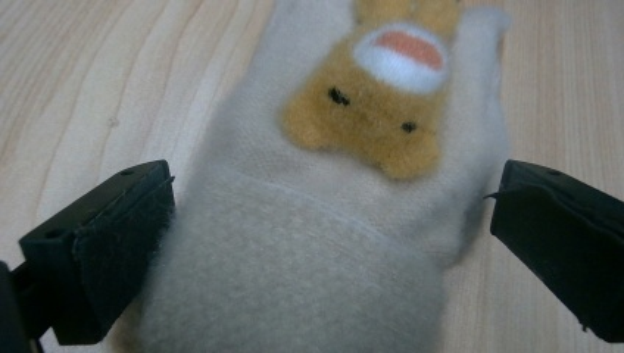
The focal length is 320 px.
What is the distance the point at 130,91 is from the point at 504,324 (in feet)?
0.54

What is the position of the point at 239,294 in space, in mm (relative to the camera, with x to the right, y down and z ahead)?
(-14, 24, 64)

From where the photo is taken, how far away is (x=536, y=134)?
0.14 m

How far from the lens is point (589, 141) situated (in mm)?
144

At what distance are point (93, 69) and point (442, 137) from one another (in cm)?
13.4

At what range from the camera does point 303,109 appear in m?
0.08

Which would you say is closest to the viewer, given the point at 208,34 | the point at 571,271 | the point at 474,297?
the point at 571,271

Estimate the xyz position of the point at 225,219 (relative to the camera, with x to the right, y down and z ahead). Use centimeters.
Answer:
(-1.8, 1.0, 7.0)

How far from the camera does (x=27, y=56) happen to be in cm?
12.6

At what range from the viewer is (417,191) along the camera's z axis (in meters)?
0.08

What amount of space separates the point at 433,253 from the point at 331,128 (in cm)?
4.0

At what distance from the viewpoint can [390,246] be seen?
0.239 ft

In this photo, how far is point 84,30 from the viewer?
134mm

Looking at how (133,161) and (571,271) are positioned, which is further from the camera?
(133,161)

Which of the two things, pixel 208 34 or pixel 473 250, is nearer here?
pixel 473 250

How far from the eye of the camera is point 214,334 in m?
0.06

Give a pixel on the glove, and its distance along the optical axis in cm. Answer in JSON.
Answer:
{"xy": [353, 183], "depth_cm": 7.7}
